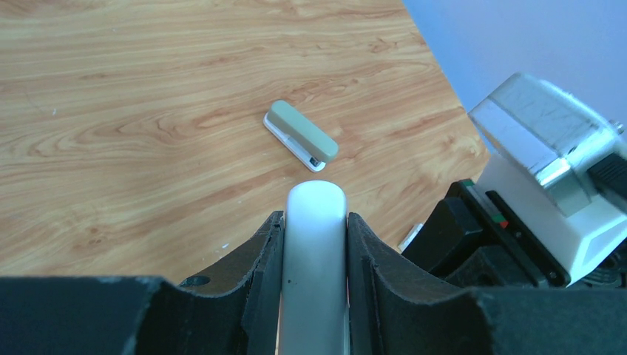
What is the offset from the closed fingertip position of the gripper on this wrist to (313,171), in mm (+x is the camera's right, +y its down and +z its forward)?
(-7, -30, 295)

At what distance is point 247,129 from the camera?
1.372 feet

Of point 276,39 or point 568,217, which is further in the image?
point 276,39

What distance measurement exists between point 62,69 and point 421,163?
0.515 meters

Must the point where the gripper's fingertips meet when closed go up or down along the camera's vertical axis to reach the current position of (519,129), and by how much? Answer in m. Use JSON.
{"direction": "up", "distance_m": 0.034}

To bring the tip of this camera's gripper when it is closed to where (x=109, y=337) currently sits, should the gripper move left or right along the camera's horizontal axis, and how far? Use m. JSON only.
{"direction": "left", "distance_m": 0.018}

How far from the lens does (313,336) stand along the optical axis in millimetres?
118

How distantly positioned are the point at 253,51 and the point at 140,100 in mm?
179

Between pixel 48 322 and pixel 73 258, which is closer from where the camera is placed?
pixel 48 322

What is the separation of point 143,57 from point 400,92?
425 millimetres

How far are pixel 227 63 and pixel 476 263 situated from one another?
41.1 centimetres

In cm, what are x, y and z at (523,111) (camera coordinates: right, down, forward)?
(6.8, -2.3, 10.6)

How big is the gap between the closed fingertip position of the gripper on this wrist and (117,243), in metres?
0.255

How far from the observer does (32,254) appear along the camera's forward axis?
276 mm

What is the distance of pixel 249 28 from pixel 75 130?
0.907ft

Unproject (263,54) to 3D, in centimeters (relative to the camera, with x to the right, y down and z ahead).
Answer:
(-8.3, -18.7, 47.4)

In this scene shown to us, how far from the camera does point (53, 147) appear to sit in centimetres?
30.9

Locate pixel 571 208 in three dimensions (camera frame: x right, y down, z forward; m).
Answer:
(0.087, 0.010, 0.108)

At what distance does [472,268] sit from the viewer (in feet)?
0.431

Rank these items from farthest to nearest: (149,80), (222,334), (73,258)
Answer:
(149,80) → (73,258) → (222,334)

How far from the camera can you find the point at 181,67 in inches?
15.85

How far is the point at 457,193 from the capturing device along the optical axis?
15.5cm

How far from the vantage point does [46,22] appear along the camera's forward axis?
34.4 centimetres

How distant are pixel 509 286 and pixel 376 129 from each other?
435 millimetres

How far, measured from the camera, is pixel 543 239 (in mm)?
127

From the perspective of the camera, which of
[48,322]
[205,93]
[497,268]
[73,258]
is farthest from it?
[205,93]
